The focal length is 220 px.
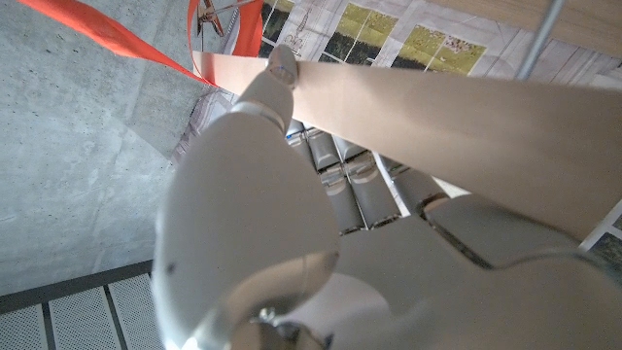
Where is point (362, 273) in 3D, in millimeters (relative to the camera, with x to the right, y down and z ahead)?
(15, 22, 56)

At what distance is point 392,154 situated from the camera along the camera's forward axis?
0.283 feet

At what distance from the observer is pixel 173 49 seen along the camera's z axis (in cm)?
81.2

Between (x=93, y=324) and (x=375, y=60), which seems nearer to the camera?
(x=375, y=60)

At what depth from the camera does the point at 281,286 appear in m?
0.043

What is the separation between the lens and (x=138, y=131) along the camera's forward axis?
2.922 feet

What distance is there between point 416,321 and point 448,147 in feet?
0.166

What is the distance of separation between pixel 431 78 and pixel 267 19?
2.711ft

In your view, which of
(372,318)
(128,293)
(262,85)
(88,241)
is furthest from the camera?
(128,293)

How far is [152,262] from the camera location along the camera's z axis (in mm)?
1327

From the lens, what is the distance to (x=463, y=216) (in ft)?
0.220

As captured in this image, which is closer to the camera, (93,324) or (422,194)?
(422,194)

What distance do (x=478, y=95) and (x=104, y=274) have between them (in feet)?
5.351

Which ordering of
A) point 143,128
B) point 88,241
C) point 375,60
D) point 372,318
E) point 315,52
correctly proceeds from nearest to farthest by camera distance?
point 372,318, point 375,60, point 315,52, point 143,128, point 88,241

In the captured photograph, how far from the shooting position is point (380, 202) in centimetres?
10.0

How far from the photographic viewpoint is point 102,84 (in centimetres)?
73.4

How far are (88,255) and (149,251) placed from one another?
0.274 m

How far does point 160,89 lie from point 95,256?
2.799 feet

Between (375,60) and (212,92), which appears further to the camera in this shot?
(212,92)

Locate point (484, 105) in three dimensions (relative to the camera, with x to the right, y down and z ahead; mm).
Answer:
(51, -20, 62)

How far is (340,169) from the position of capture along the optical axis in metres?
0.113

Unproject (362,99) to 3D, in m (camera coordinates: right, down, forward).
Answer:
(0.023, -0.031, 0.091)

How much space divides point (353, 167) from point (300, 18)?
69.9cm
